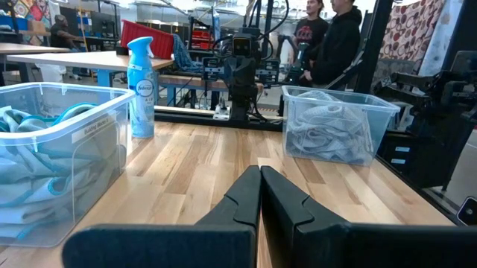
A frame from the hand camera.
Does the grey cloth at pixel (329, 135) fit in 98 mm of space side to side? (yes/no)
Answer: no
Estimate the camera's range to the grey cloth at pixel (329, 135). A rough figure will do. Tell me briefly.
Answer: The camera is 574 mm from the grey cloth at pixel (329, 135).
